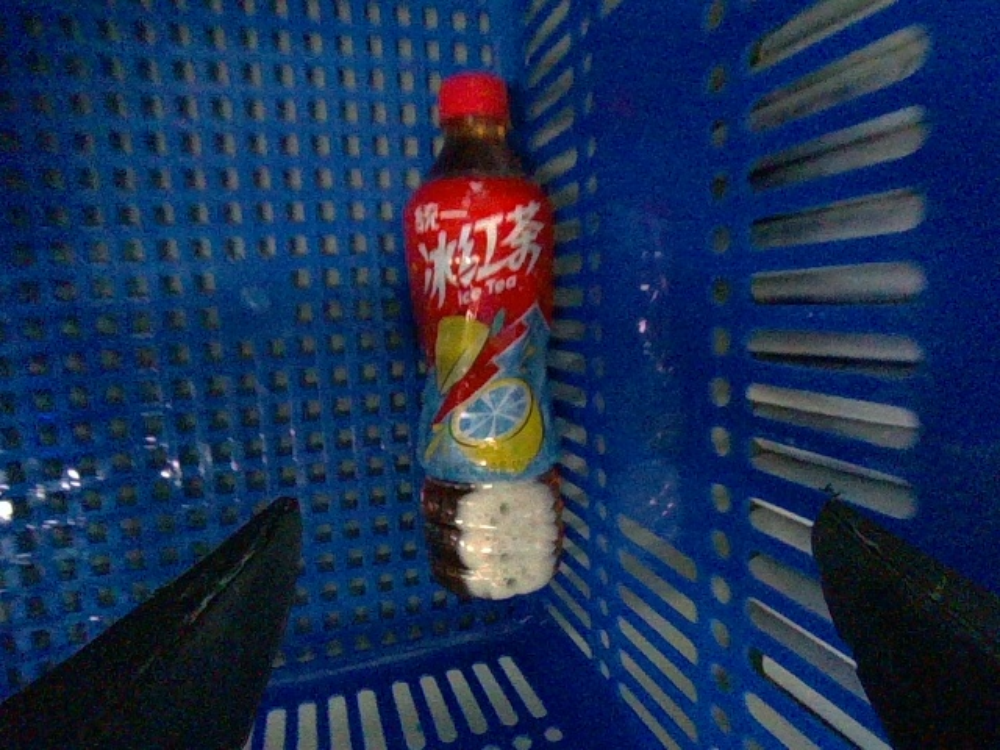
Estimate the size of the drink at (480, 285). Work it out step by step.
True size ≈ 21.9 cm
Opposite edges: (474, 73), (491, 596)
Size in the image = √((491 - 474)² + (596 - 73)²) = 523 px
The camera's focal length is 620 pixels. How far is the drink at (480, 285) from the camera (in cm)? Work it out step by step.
Depth = focal length × true size / size in the image = 620 × 21.9 / 523 = 26.0 cm
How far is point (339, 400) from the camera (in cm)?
29.5
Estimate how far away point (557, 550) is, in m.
0.280
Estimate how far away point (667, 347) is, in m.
0.207
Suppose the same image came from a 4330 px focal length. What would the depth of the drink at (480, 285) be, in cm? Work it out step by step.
Depth = focal length × true size / size in the image = 4330 × 21.9 / 523 = 181.3 cm
